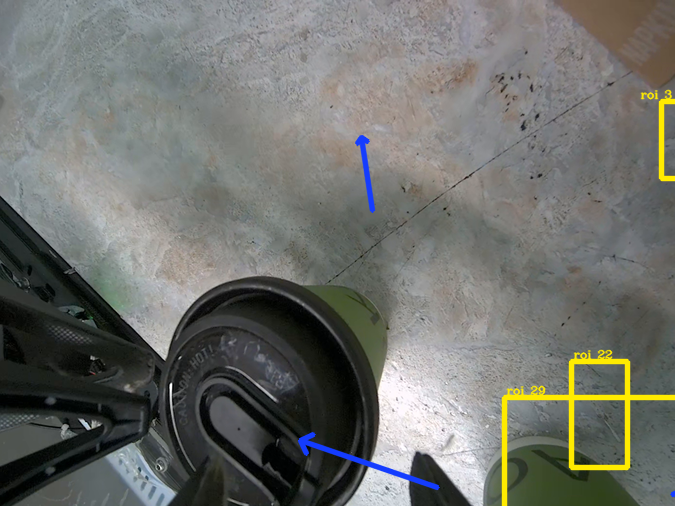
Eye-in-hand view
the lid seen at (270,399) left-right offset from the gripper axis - 14 mm to the left
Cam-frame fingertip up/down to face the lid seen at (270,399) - Up
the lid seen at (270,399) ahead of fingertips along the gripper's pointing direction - 17 mm
